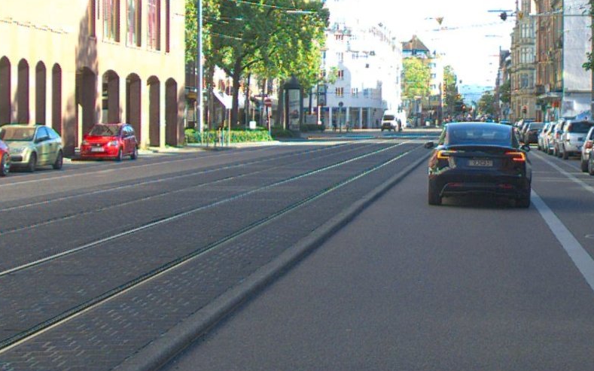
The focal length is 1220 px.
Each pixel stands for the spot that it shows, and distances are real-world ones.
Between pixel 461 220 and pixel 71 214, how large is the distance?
6.18 m

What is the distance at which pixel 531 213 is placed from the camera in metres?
20.8

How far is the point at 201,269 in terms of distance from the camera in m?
12.2

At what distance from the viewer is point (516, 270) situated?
41.6 feet

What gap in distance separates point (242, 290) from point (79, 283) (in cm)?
177

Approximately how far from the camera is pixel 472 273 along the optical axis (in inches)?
493

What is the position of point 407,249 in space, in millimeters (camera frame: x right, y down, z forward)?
(1335, 735, 14702)

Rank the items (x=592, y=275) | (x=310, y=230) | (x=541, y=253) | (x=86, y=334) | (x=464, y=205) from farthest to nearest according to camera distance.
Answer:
1. (x=464, y=205)
2. (x=310, y=230)
3. (x=541, y=253)
4. (x=592, y=275)
5. (x=86, y=334)

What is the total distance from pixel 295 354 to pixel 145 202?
15.1 meters

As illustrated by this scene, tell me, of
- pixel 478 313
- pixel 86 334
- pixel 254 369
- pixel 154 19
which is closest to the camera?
pixel 254 369

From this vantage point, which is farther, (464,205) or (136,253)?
(464,205)

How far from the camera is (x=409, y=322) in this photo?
9.46 metres

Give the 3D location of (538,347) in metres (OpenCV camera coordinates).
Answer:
(1.67, 1.07, 8.37)

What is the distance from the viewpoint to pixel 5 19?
49307 millimetres

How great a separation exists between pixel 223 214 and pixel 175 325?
11.0 meters

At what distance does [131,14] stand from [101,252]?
157 feet

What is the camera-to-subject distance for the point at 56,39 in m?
49.3

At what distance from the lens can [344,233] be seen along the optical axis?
16629 mm

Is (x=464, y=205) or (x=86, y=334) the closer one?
(x=86, y=334)

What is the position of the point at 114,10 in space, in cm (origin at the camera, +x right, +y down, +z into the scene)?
(-852, -784, 5768)

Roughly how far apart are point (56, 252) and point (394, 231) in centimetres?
512

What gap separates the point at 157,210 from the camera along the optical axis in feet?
67.5

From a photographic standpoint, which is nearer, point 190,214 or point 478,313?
point 478,313
